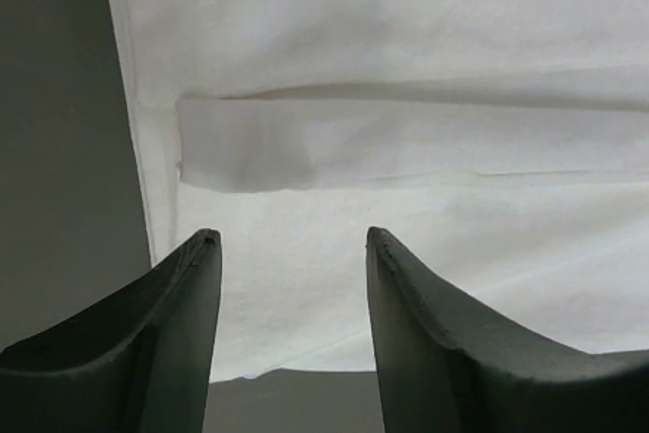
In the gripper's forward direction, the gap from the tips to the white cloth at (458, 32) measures 7 centimeters.
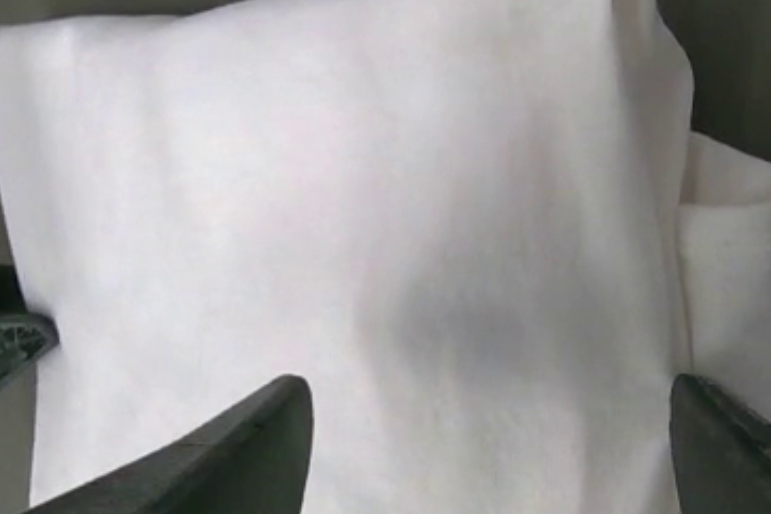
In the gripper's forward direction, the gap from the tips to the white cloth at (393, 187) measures 4 centimeters.
